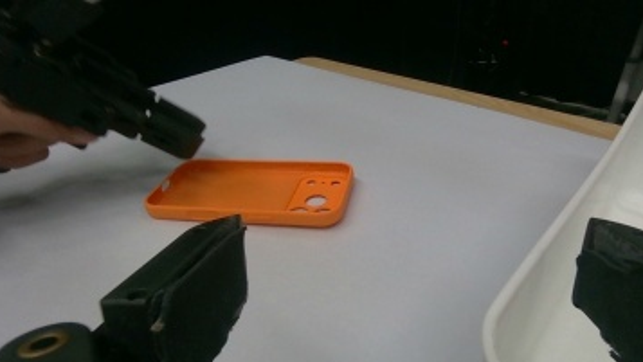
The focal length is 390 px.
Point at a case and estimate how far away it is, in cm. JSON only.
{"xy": [249, 191], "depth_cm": 31.6}
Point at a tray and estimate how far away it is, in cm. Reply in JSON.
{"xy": [566, 226], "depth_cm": 13.3}
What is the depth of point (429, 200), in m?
0.303
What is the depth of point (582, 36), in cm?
155.5
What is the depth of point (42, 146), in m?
0.271
